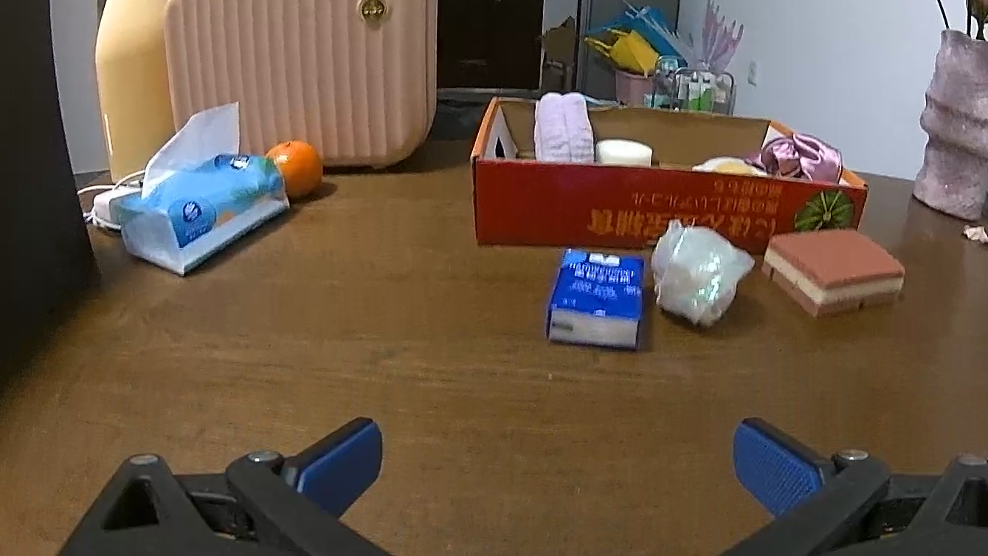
(1) On a slide of this picture viewed from its reverse side, which way from the tissue pack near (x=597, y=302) is the pink sponge block near (x=830, y=272), left or right?
(A) right
(B) left
Solution: B
(2) After a quarter turn counterclockwise, is the pink sponge block near (x=830, y=272) below or above the tissue pack?
(A) below
(B) above
Solution: B
(3) To slide the pink suitcase near (x=318, y=35) away from the centre of the photo, which side of it should you push on, right or left?
(A) left
(B) right
Solution: B
